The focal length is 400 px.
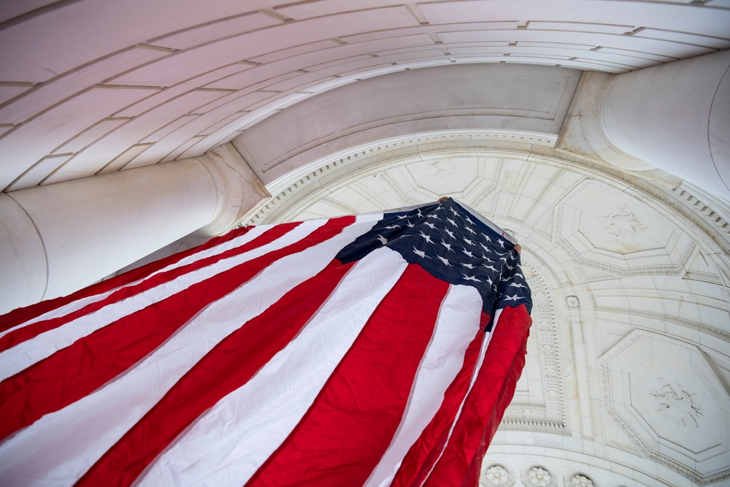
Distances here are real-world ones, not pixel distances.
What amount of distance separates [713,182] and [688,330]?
6.42 meters

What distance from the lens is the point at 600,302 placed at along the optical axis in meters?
9.06

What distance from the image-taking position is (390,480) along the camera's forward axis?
93.0 inches

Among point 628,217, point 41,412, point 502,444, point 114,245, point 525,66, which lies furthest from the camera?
point 502,444

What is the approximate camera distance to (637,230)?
7992 mm

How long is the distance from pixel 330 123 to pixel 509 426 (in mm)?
8226

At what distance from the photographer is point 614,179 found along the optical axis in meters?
7.10

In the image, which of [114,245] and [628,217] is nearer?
[114,245]

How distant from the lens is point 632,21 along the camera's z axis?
279 cm

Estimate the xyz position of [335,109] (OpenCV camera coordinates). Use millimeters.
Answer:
(-518, -2340, 6953)

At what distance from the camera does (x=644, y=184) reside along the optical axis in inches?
274

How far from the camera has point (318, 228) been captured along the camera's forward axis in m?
5.10

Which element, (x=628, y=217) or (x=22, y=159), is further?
(x=628, y=217)

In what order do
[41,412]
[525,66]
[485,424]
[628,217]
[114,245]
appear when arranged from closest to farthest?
[41,412] < [485,424] < [114,245] < [525,66] < [628,217]

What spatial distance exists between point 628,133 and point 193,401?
5.18 meters

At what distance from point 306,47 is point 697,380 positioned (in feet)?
31.7

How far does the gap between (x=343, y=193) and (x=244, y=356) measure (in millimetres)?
6355

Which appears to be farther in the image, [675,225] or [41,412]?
[675,225]

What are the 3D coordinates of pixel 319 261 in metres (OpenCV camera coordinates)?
(-0.49, 0.20, 4.25)

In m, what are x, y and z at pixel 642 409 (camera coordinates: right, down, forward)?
(6.14, 3.66, 8.77)

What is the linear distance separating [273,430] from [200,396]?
52cm

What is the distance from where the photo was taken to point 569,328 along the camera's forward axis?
9453 millimetres

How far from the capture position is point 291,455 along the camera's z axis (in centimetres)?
232
